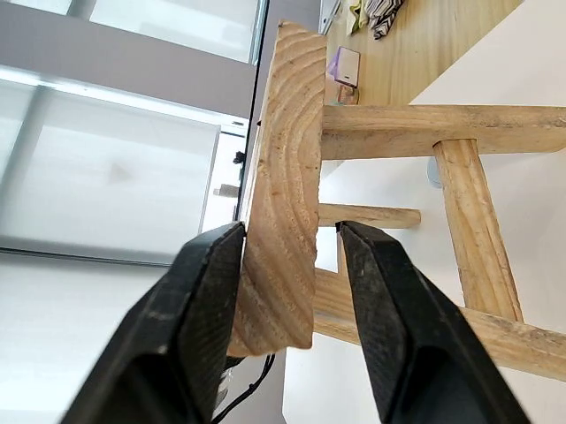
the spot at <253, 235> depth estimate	9.6 cm
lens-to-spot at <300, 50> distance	13.5 cm
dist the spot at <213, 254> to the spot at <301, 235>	3.8 cm
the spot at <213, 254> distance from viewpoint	6.9 cm
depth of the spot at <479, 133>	15.4 cm
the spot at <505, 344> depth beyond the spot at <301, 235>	2.3 cm
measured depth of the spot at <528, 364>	12.3 cm
